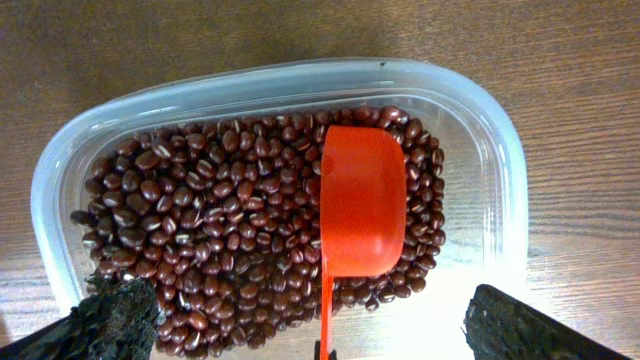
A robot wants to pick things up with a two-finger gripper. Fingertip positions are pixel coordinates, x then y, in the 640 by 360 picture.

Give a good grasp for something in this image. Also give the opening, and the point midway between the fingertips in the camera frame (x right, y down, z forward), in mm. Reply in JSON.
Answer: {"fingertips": [[271, 191], [412, 223]], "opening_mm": 60, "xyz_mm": [11, 11, 126]}

